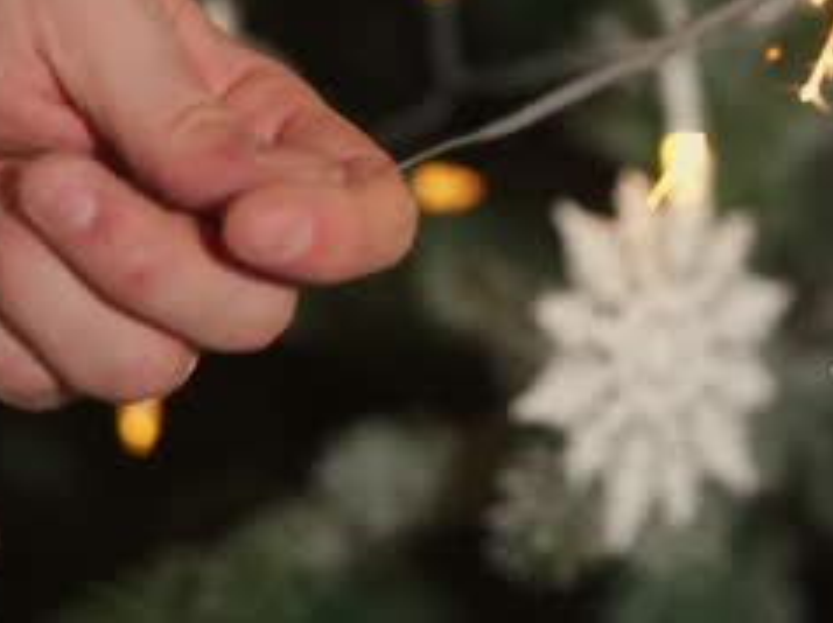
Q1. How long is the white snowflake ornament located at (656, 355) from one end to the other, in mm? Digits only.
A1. 92

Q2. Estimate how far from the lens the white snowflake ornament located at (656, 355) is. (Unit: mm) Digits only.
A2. 979

